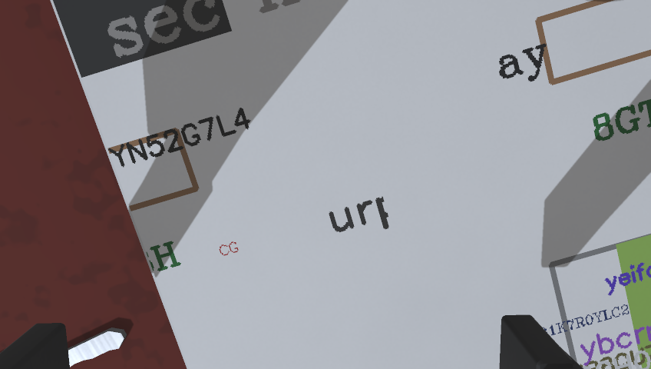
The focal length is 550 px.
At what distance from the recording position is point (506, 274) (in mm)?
143

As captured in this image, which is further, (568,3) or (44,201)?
(44,201)

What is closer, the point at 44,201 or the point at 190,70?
the point at 190,70

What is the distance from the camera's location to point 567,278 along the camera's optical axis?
0.472ft

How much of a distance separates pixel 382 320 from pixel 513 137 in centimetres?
5.8

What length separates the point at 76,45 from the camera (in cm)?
13.2

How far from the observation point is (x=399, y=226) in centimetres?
14.1

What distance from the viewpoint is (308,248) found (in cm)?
14.2

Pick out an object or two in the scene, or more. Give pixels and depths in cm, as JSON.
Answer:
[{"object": "book", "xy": [381, 174], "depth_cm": 13.8}]

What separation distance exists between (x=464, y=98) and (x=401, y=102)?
1.6 cm

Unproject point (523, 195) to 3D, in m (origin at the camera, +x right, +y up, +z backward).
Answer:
(0.051, -0.003, -0.140)

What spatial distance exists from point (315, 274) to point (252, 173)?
31 mm

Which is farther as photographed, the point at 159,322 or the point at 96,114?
the point at 159,322

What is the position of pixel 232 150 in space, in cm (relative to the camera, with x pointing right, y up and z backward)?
(-2.3, 0.9, -13.7)

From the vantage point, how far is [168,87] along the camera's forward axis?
0.13m

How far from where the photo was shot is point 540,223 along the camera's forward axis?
0.14m

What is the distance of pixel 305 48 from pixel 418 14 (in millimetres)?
28

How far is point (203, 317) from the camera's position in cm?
14.5
